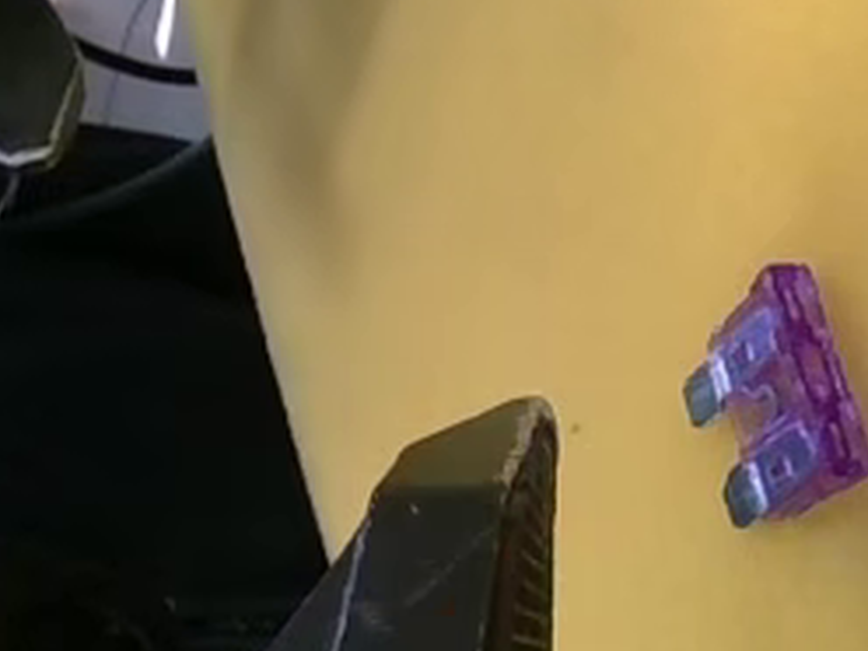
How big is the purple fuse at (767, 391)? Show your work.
Real size: about 1.7 cm
Edges: (738, 306), (808, 508)
Size in the image = sqrt((808 - 738)^2 + (508 - 306)^2) = 214 px
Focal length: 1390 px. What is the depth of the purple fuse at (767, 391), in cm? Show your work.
Distance = focal length * real size / size in the image = 1390 * 1.7 / 214 = 11.0 cm
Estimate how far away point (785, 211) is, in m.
0.118
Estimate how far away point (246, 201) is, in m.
0.248
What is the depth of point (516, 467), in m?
0.084
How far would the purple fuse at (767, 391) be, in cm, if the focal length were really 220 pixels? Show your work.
Distance = focal length * real size / size in the image = 220 * 1.7 / 214 = 1.7 cm
